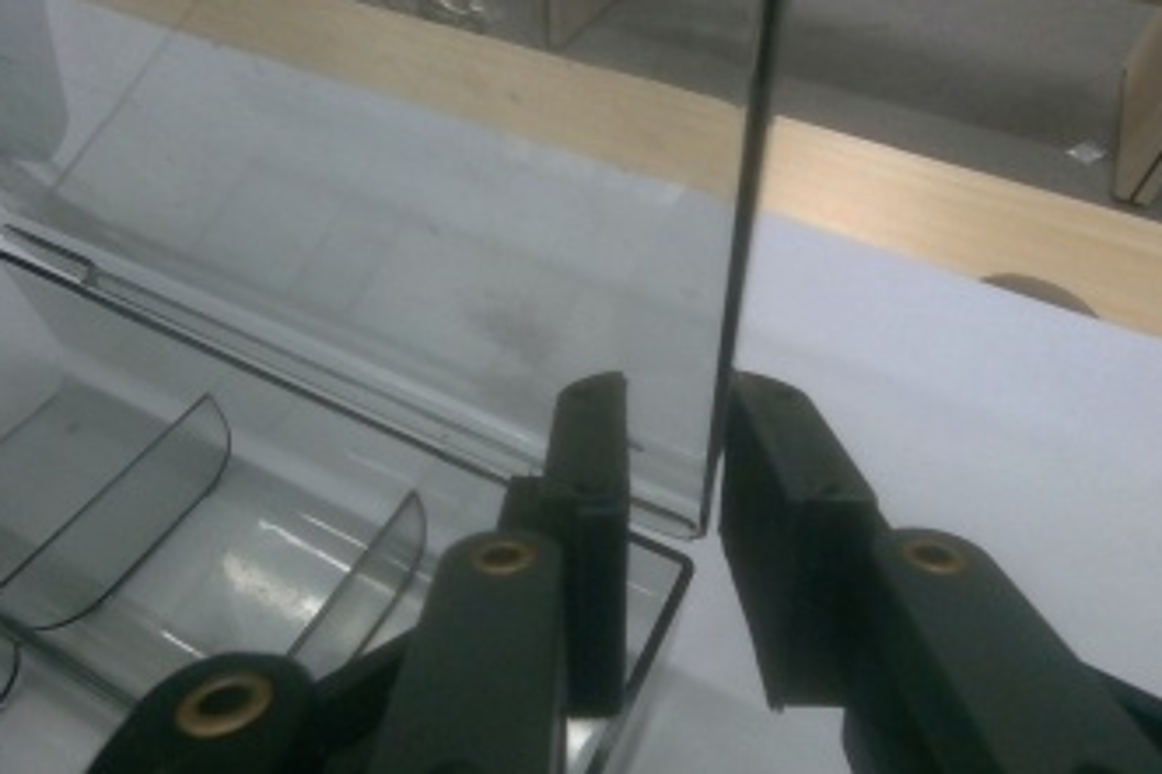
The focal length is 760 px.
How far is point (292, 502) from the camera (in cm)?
18.6
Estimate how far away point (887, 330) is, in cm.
23.5
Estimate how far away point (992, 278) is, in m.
0.284
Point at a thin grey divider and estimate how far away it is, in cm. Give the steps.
Position in the image: (337, 635)
Edge pixels: (347, 572), (395, 608)
Size in the image = sqrt((395 - 347)**2 + (608 - 572)**2) = 60 px
Actual size ~ 1.4 cm
Depth = focal length * actual size / size in the image = 760 * 1.4 / 60 = 17.7 cm
